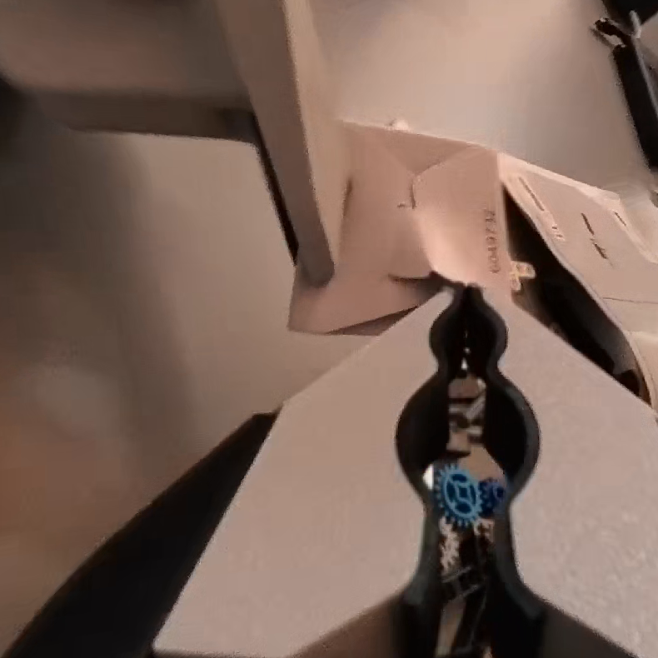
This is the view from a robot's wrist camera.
(1) Could you check if pixel 235,468 is closer to the camera than 20 centimeters?
Solution: yep
(2) Could you check if pixel 236,582 is closer to the camera than 10 centimeters?
Solution: yep
(3) Could you check if pixel 579,40 is closer to the camera than 100 centimeters?
Solution: yep
(4) Could you check if pixel 185,384 is closer to the camera than 9 centimeters?
Solution: nope
(5) Could you check if pixel 121,108 is closer to the camera than 10 centimeters?
Solution: nope
(6) Could you check if pixel 227,301 is closer to the camera than 50 centimeters?
Solution: yep
(7) Camera distance of pixel 605,649? Report lengths in centimeters.
Solution: approximately 6.0 centimeters
(8) In the actual world, pixel 121,108 is how far from pixel 605,649? Report lengths in centimeters.
Solution: approximately 14.4 centimeters
